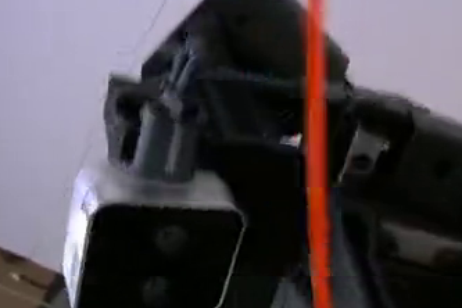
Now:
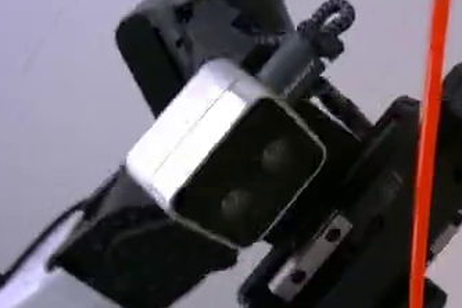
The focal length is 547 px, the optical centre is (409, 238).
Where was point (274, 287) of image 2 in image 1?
moved
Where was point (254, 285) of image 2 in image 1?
moved
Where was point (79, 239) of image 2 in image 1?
moved
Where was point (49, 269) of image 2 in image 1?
moved
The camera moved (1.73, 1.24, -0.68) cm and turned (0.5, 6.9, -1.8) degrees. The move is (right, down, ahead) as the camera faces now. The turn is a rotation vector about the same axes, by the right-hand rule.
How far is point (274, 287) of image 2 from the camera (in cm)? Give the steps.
Match in image 1: it moved, so can't triangulate
Depth by eye ≈ 19.7 cm
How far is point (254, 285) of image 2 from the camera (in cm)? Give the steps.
Match in image 1: it moved, so can't triangulate
Depth by eye ≈ 19.8 cm
